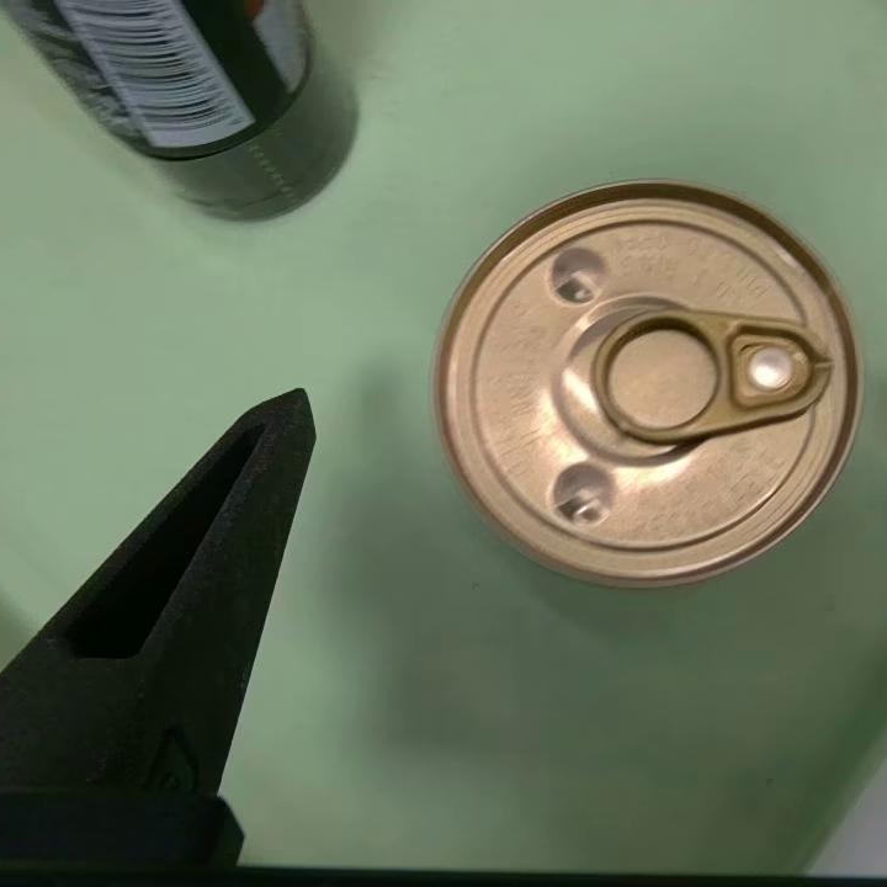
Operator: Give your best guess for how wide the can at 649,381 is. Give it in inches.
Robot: roughly 2.6 inches
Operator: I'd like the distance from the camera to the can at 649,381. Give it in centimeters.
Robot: Approximately 12.4 centimeters.
